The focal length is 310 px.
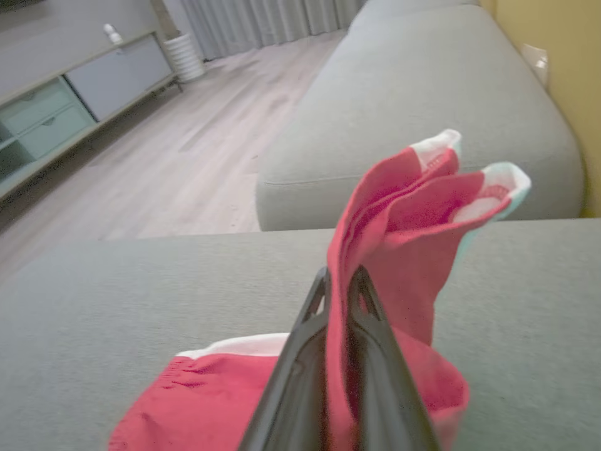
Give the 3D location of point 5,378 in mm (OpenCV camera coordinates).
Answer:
(-318, 164, 342)

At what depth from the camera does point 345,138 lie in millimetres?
568

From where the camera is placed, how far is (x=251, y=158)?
152.5 centimetres

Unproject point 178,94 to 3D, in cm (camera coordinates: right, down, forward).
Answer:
(-108.4, -117.5, 300.4)

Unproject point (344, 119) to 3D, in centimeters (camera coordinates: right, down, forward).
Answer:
(8.7, -20.5, 61.3)

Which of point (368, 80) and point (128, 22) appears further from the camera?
point (128, 22)

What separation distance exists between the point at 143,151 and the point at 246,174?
3.329 feet

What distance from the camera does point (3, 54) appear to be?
2140 mm

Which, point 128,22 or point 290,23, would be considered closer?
point 128,22

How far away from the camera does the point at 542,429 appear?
0.155 m

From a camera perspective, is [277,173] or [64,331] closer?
[64,331]

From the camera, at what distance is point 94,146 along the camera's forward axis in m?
2.506

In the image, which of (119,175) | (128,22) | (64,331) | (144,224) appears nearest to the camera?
(64,331)

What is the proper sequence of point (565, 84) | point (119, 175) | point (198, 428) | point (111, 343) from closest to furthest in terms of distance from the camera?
point (198, 428), point (111, 343), point (565, 84), point (119, 175)

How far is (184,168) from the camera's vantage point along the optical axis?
1.675 meters

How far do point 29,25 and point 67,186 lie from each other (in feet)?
4.016

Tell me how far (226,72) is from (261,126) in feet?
5.669

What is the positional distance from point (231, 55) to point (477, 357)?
426.8 cm

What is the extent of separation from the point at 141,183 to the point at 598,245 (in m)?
1.812

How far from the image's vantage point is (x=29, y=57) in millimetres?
2283

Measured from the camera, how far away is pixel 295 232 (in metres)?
0.408

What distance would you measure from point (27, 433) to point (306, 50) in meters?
3.249

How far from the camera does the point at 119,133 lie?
2572 millimetres
